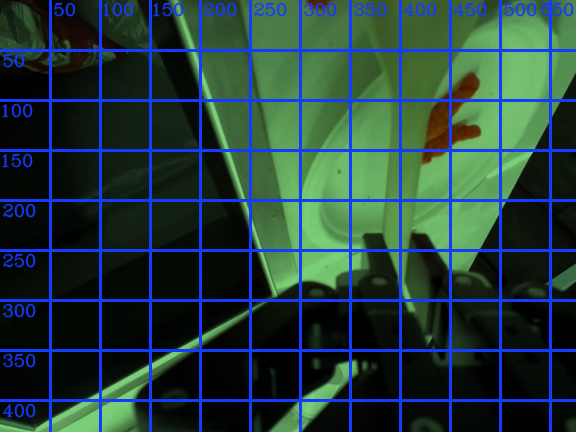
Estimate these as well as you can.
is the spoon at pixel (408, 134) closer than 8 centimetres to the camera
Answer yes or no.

no

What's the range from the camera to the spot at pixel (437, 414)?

7.0 centimetres

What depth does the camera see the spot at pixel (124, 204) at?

42.4 centimetres

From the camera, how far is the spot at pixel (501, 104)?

23.1 centimetres

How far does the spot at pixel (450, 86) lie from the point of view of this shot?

20.1 centimetres

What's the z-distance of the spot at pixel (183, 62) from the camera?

13.6 centimetres

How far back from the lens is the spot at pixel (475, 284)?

12.4 centimetres

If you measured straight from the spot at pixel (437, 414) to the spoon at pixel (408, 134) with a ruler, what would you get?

10.0 centimetres

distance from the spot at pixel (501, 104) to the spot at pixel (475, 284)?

14.7 centimetres

